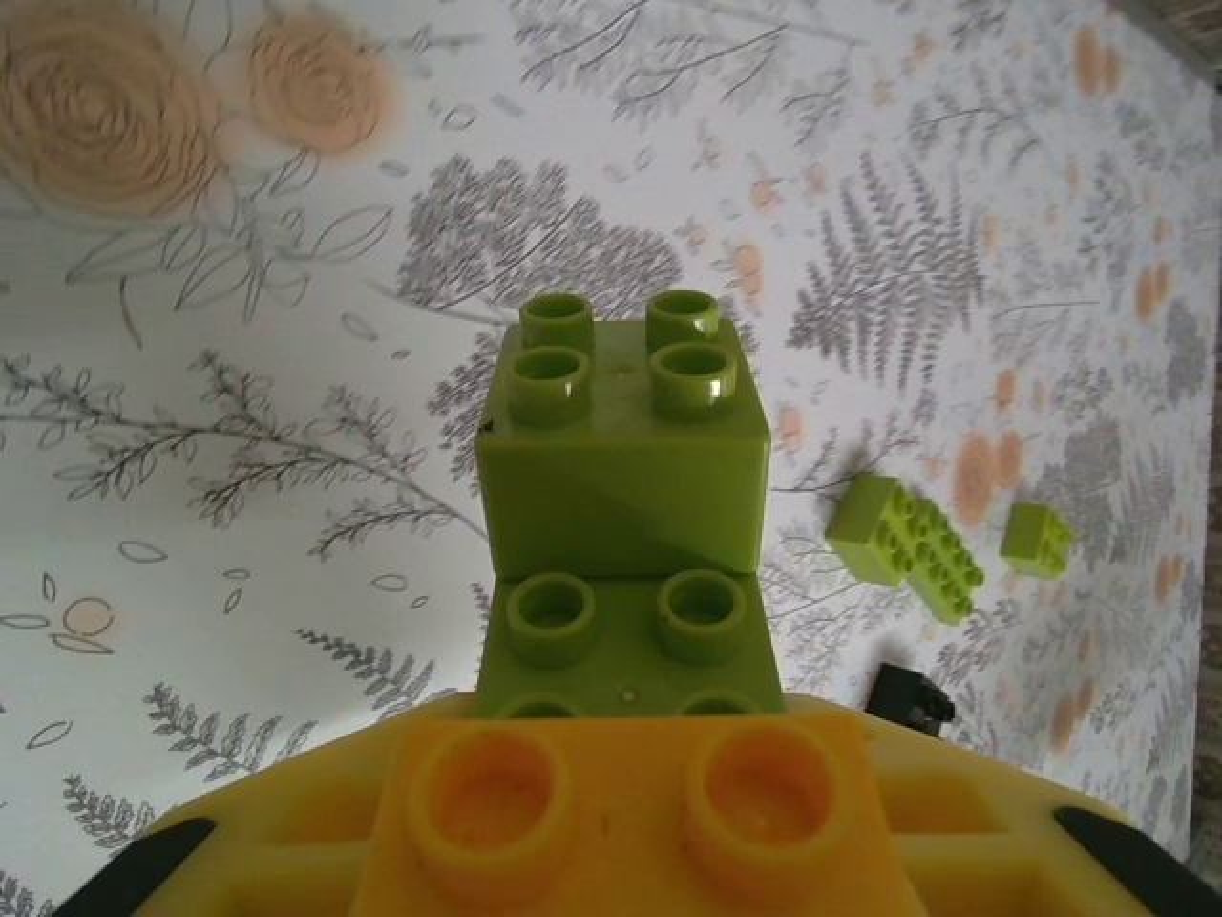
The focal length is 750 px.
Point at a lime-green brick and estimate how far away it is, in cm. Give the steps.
Location: (669, 644)
Opposite edges: (486, 647), (768, 640)
Size in pixels = sqrt((768 - 486)^2 + (647 - 640)^2) = 282 px
Actual size ≈ 3.0 cm
Depth = focal length * actual size / size in pixels = 750 * 3.0 / 282 = 8.0 cm
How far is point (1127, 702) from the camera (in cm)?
56.4
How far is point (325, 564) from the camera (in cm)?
16.6
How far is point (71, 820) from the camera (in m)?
0.14
